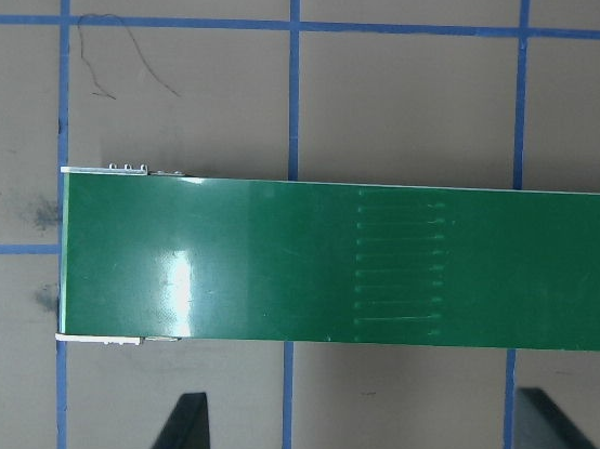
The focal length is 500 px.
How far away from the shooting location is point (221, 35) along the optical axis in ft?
1.73

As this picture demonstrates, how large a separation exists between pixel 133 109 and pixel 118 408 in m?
0.32

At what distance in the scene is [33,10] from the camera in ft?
1.74

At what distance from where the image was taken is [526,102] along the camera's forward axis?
523 millimetres

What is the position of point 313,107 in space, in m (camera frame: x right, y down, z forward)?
(0.014, -0.124, 0.528)

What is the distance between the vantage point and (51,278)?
541 millimetres

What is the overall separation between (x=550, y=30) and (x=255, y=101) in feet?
1.06

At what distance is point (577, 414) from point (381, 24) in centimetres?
47.2

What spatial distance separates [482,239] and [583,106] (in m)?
0.20

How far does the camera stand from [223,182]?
1.520 feet

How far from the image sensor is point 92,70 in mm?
532

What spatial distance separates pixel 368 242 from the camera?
46.2 cm

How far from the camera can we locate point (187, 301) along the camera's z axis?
0.47 meters

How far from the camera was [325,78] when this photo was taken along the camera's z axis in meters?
0.53

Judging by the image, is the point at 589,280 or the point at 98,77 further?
the point at 98,77

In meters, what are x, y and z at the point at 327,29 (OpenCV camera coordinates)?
(0.029, -0.206, 0.525)

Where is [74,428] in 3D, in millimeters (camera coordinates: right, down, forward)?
(-241, 219, 546)

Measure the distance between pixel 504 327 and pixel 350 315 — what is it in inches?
5.67

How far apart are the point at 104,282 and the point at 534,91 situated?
475 millimetres

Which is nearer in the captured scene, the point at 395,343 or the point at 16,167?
the point at 395,343

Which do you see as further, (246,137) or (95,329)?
(246,137)
